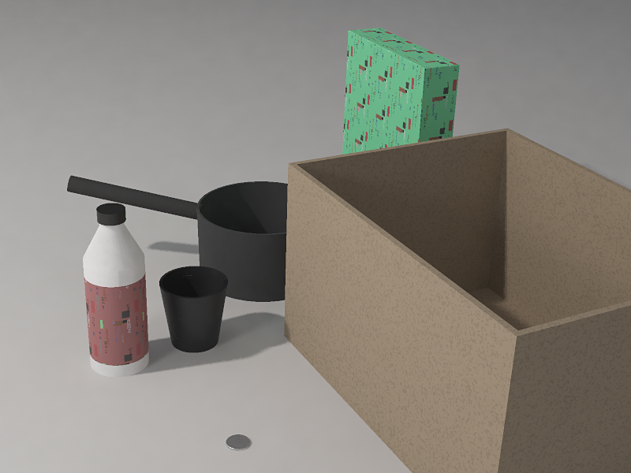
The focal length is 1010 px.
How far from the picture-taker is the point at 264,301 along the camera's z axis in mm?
1269

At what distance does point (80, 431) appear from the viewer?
1017mm

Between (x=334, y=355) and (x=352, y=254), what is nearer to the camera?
(x=352, y=254)

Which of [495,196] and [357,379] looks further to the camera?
[495,196]

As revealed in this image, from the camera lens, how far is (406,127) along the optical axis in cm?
130.4

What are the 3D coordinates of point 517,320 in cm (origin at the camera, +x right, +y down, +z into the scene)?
(25.0, 10.4, 124.3)

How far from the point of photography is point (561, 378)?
833 millimetres

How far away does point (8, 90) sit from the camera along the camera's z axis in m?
2.008

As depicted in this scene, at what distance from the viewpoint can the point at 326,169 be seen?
3.681 ft

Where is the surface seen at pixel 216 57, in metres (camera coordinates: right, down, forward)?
(-0.223, -0.403, 2.271)

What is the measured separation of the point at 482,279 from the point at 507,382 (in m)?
0.507

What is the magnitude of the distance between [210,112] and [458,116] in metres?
0.479

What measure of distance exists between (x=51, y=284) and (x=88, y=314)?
223 millimetres

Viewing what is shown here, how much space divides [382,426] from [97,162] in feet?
2.786

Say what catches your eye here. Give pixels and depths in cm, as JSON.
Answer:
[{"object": "bottle", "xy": [116, 296], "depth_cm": 106.4}, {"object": "coin", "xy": [237, 442], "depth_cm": 100.6}, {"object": "pot", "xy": [218, 245], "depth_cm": 125.2}, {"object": "cup", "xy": [194, 314], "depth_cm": 112.5}]

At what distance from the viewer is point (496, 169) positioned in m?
1.242

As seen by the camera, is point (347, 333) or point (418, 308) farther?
point (347, 333)

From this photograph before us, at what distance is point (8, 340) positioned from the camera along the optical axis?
1.166m
